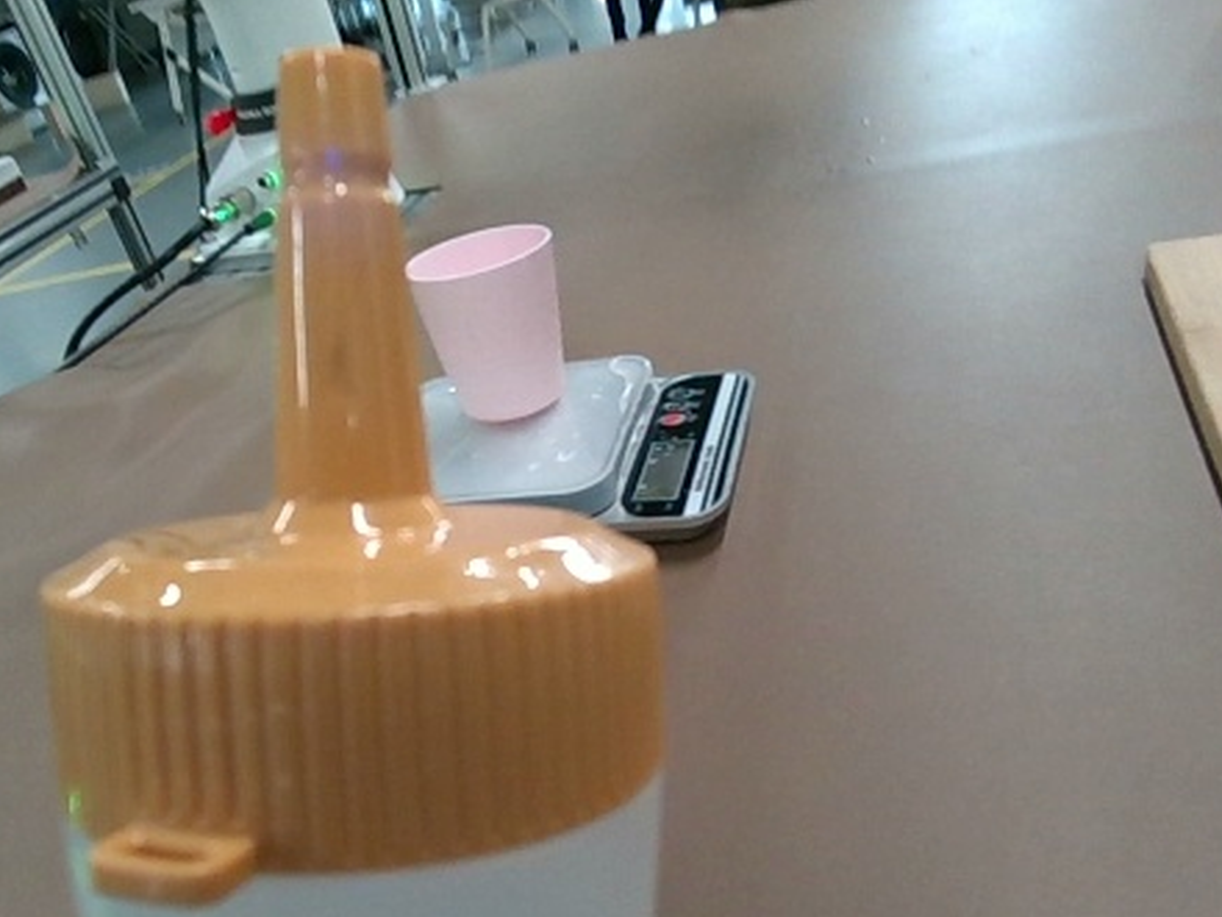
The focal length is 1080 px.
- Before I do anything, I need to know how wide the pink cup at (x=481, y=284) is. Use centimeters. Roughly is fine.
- ~6 cm.
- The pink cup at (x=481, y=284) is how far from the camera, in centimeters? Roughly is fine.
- ~51 cm.
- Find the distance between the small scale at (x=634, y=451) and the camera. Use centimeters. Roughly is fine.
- ~54 cm.
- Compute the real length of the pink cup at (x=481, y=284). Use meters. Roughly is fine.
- ~0.10 m.
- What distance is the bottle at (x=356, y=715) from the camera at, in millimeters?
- ~78 mm.
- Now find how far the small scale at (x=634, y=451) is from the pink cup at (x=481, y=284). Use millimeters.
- ~110 mm.
